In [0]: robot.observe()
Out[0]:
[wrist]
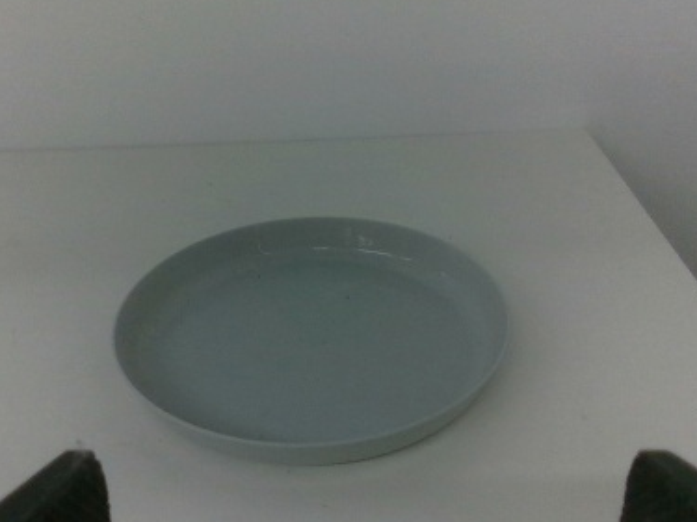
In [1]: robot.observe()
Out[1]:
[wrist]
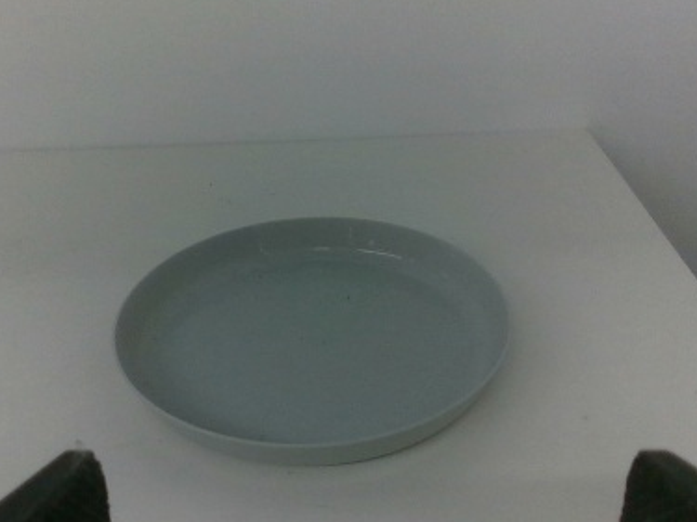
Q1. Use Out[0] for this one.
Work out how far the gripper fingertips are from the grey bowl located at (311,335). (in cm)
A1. 28.9 centimetres.

